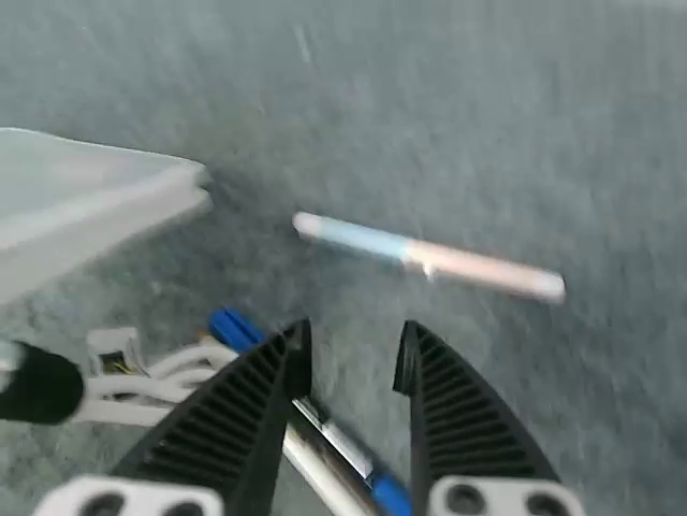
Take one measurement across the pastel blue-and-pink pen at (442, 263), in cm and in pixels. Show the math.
Physical size ≈ 14.9 cm
Opposite edges: (294, 227), (565, 293)
Apparent size = √((565 - 294)² + (293 - 227)²) = 279 px
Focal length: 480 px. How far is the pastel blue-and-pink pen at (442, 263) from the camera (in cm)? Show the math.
Depth = focal length × physical size / apparent size = 480 × 14.9 / 279 = 25.6 cm
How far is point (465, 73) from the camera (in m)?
0.309
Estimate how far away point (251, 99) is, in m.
0.312
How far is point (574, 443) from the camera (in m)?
0.226
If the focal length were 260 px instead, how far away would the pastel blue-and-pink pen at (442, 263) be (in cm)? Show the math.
Depth = focal length × physical size / apparent size = 260 × 14.9 / 279 = 13.9 cm
